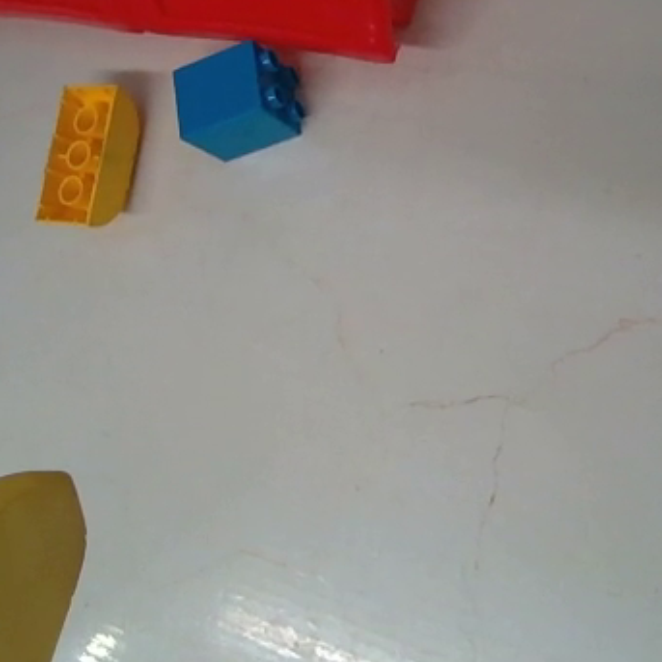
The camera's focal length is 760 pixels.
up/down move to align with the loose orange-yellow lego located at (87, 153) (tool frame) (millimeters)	down: 42
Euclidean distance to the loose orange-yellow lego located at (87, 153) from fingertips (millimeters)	288
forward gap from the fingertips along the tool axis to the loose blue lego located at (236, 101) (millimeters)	220
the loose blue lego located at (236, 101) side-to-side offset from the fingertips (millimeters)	left: 76
